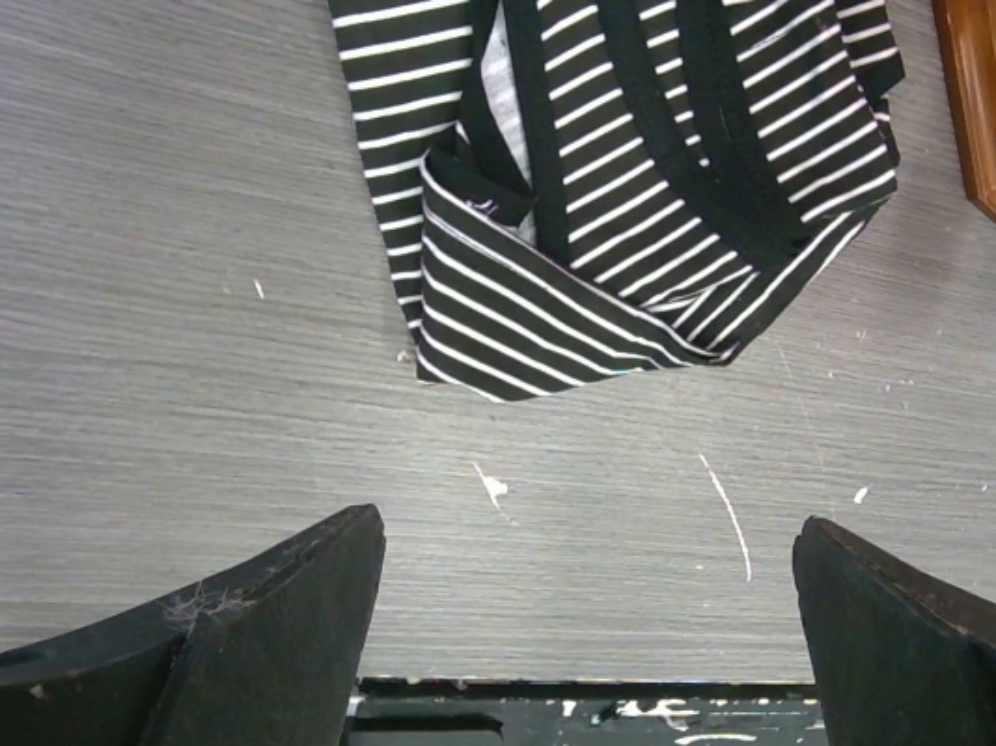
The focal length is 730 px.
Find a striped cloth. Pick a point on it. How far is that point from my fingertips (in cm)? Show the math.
Where the fingertips would meet: pixel (586, 525), depth ≈ 14.9 cm
Striped cloth: pixel (616, 176), depth ≈ 27.5 cm
Ahead = object depth - fingertip depth = 27.5 - 14.9 = 12.6 cm
Right of the fingertips ≈ 0.9 cm
Down from the fingertips ≈ -11.7 cm
Straight-line distance = √(ahead² + right² + down²) = √(12.6² + 0.9² + (-11.7)²) = 17.2 cm
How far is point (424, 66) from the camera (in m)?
0.244
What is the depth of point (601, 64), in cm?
26.1
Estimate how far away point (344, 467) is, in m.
0.299
